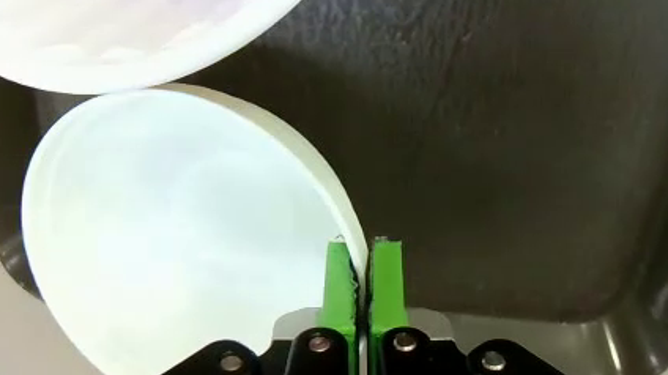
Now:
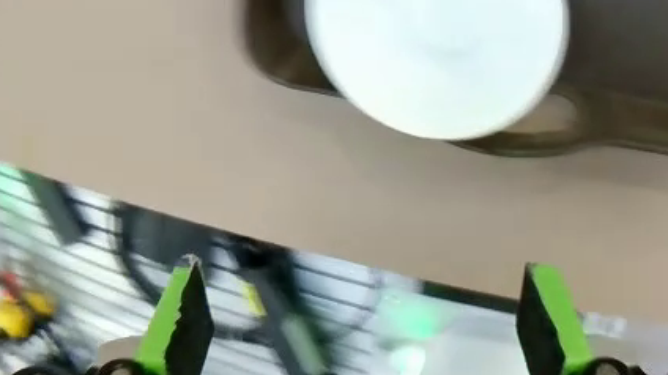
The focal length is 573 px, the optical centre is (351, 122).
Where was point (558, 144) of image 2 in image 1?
out of view
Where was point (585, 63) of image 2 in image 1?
[437, 282]
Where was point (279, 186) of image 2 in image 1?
out of view
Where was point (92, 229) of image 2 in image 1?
out of view
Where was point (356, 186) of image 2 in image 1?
out of view
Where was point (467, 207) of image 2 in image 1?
out of view
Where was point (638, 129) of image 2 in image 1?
hidden
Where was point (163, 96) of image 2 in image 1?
out of view
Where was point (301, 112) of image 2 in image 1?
hidden
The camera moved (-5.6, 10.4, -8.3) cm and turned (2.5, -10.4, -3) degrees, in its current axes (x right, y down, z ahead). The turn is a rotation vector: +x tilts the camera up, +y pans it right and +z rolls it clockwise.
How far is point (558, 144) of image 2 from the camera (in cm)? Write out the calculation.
In image 1: out of view, so can't triangulate
Depth by eye ≈ 27.5 cm
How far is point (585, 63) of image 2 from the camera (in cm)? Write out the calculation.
In image 1: (437, 282)
Lens distortion: too large to triangulate
Depth by eye ≈ 28.4 cm
